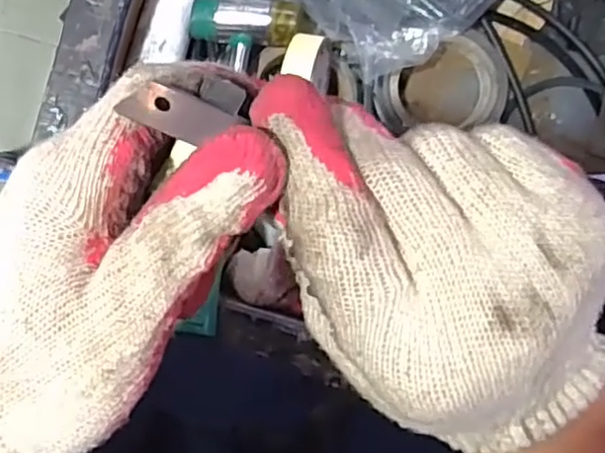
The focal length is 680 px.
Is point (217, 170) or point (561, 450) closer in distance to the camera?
point (217, 170)

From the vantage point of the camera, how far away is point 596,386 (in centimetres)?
25.2

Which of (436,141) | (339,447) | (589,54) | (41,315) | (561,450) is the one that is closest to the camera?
(41,315)

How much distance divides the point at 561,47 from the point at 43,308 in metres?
0.56

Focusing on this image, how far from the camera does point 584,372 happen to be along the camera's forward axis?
0.25 meters

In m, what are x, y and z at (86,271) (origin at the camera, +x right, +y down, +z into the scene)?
(-0.063, 0.013, 0.194)

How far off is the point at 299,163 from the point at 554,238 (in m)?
0.07

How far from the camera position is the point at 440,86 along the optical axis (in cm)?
64.4

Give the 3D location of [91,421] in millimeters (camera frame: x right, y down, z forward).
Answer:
(-62, 56, 199)

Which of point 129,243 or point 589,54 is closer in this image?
point 129,243

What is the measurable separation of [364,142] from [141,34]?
1.371 ft

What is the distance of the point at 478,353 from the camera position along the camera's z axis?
0.19m

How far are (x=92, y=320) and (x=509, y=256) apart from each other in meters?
0.12

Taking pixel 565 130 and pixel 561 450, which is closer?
pixel 561 450

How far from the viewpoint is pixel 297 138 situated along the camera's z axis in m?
0.20

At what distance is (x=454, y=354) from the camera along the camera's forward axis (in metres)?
0.19

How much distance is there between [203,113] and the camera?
214mm

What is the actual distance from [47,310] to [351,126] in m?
0.11

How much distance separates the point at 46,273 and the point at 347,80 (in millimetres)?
457

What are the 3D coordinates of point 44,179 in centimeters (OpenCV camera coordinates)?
(-7.6, -1.4, 19.2)

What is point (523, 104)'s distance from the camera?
619 millimetres

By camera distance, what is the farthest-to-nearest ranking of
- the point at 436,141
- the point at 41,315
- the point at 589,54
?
the point at 589,54
the point at 436,141
the point at 41,315

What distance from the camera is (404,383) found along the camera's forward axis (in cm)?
19.3
